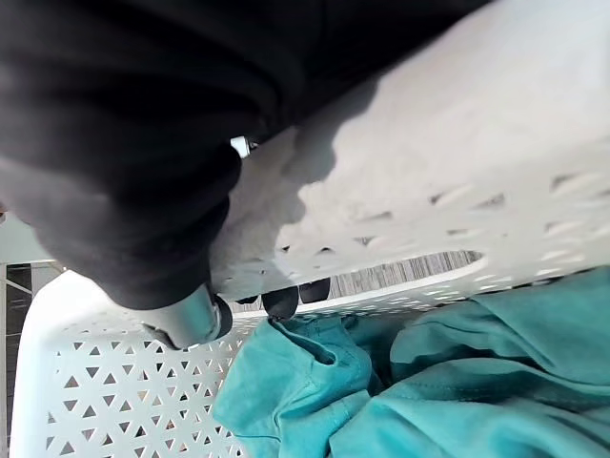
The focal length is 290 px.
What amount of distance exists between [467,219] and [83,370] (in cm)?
19.0

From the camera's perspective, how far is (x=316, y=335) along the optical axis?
0.505 feet

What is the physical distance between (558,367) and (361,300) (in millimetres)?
77

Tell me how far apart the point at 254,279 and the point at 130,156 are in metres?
0.06

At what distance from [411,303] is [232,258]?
0.10m

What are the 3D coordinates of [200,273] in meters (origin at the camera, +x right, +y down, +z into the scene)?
(-0.022, 0.008, 0.066)

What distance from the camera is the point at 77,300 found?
118 mm

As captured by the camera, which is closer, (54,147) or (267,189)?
(54,147)

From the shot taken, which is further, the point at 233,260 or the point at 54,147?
the point at 233,260

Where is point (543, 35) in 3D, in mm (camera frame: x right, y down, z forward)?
(33, -27, 37)

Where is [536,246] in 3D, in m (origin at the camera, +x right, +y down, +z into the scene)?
(0.064, 0.002, 0.077)

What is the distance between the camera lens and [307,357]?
14.3 cm

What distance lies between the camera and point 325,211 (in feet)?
0.20

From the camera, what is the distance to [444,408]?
112 millimetres

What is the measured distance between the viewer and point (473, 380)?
0.12 m

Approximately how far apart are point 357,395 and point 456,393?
0.04 meters

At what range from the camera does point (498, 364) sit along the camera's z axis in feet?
0.40

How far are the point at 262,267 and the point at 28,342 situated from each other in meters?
0.14

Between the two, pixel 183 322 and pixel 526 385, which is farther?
pixel 526 385

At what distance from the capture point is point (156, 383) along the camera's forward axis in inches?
7.08

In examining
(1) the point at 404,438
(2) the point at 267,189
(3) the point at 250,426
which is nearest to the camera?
(2) the point at 267,189

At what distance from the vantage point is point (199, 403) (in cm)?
19.6

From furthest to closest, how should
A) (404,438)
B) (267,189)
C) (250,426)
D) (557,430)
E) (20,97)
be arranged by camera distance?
(250,426) > (404,438) > (557,430) > (267,189) > (20,97)
